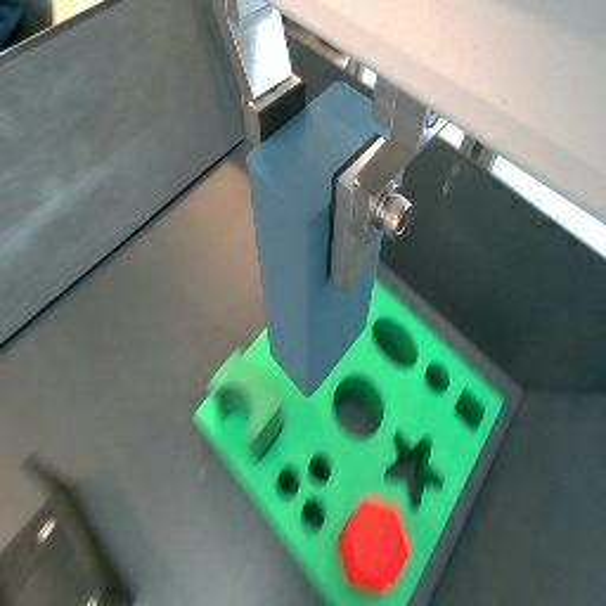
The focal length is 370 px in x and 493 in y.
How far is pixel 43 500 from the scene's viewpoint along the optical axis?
38.0cm

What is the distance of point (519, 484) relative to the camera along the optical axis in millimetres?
373

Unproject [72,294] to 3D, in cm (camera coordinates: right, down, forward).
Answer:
(-29.5, -0.8, 48.3)

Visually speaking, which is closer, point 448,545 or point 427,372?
point 448,545

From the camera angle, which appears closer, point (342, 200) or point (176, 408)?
point (342, 200)

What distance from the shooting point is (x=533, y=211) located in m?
0.372

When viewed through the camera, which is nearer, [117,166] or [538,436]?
[538,436]

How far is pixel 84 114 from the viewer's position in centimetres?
48.8

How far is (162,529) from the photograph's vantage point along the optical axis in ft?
1.225

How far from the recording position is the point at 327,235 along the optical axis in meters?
0.130

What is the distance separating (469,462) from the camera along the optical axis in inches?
14.16

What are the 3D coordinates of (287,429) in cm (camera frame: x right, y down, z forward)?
(-0.9, 9.5, 36.8)

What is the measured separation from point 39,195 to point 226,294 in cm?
25.2

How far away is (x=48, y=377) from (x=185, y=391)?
0.166 meters

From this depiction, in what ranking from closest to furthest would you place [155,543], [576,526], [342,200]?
[342,200] → [576,526] → [155,543]

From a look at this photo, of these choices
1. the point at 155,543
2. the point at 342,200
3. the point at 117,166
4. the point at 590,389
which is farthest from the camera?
the point at 117,166

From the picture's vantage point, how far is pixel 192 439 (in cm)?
41.1

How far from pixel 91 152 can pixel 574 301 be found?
0.593 metres

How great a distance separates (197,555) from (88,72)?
475 millimetres

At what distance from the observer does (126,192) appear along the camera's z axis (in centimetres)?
51.5

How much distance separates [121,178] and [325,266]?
1.529ft

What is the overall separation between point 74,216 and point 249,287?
0.241m

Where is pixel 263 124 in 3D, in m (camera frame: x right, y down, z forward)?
(-0.011, -0.047, 0.130)
